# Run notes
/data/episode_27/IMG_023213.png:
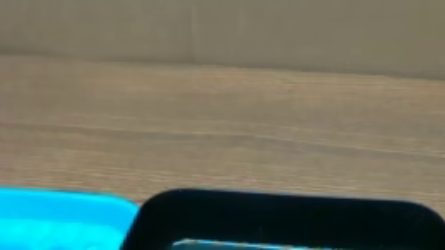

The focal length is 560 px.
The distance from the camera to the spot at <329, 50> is 24 in.
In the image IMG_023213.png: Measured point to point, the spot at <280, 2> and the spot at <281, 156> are 8 in apart.
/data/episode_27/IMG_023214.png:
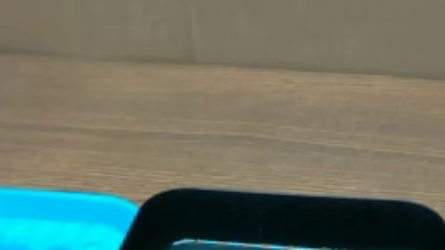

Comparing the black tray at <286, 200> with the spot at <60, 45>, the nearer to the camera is the black tray at <286, 200>.
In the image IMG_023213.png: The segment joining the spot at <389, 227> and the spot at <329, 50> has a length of 12 in.
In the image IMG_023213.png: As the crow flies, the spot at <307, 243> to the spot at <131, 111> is 10 in.
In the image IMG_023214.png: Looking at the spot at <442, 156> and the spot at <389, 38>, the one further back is the spot at <389, 38>.
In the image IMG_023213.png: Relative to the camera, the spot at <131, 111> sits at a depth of 22 in.
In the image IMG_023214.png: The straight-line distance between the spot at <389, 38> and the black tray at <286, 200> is 13 in.
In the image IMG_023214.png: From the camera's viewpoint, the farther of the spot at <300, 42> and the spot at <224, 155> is the spot at <300, 42>.
